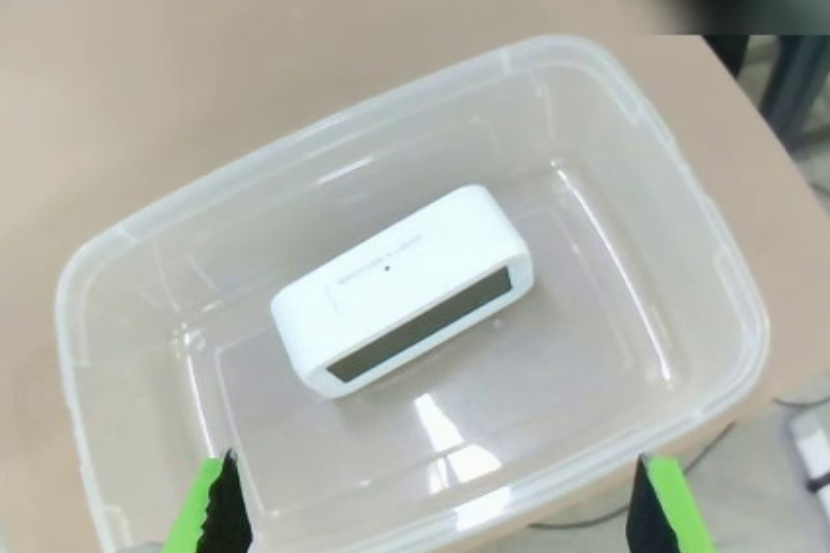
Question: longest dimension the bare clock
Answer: 0.133m.

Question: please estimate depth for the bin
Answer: 0.371m.

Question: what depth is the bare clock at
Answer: 0.351m.

